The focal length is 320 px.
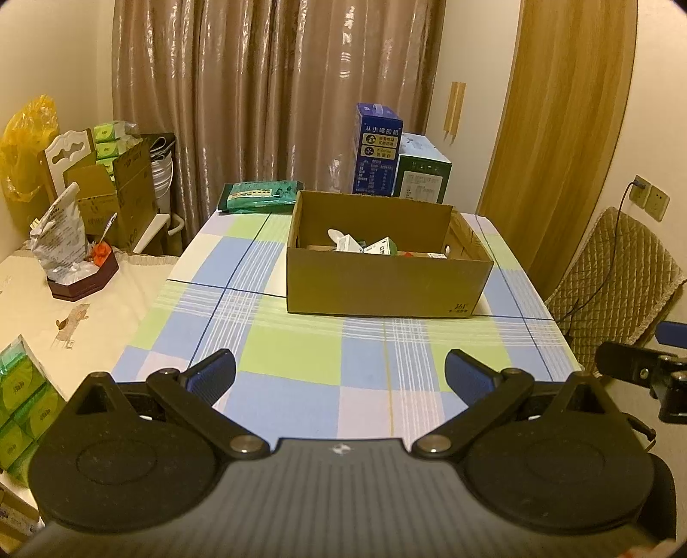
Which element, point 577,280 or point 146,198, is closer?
point 577,280

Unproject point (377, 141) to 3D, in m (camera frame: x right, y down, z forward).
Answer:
(0.077, -0.284, 0.646)

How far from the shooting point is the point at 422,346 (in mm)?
495

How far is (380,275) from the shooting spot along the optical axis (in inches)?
18.84

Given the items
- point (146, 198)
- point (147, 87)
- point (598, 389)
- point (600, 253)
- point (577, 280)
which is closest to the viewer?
point (598, 389)

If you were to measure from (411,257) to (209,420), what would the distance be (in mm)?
423

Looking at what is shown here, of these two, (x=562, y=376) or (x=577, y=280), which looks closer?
(x=562, y=376)

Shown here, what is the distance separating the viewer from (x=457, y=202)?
1071 millimetres

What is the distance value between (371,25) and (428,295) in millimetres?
1420

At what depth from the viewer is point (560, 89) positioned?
661 millimetres

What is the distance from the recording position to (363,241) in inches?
24.98

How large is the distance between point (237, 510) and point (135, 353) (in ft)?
1.56

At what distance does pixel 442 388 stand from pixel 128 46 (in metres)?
2.15

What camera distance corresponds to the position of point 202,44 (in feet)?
3.94

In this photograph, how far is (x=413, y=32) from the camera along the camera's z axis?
1.19m

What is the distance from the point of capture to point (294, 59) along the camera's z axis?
1303mm

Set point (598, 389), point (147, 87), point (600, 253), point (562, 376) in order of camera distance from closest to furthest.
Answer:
point (598, 389) < point (562, 376) < point (600, 253) < point (147, 87)

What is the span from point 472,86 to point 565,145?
381mm

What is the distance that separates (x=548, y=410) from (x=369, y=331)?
1.488 ft

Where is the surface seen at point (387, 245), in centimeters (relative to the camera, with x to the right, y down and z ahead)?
(8.1, -4.8, 55.5)

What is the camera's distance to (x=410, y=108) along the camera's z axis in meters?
1.42

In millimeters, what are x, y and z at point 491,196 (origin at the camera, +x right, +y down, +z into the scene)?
(462, -236, 886)

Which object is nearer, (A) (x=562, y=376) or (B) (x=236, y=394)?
(B) (x=236, y=394)
